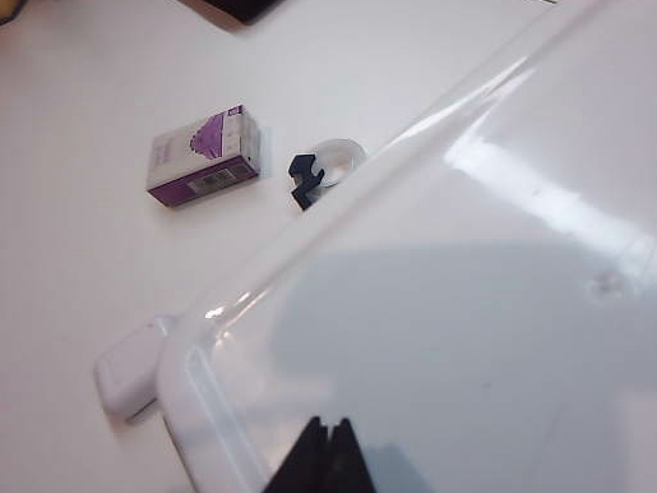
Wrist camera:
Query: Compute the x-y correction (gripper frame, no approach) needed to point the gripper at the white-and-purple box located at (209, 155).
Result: 11.7 centimeters to the left; 8.9 centimeters down.
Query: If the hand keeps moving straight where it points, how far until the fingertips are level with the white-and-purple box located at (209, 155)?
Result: Roughly 29.3 centimeters.
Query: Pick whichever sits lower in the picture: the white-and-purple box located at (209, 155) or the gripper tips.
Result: The gripper tips.
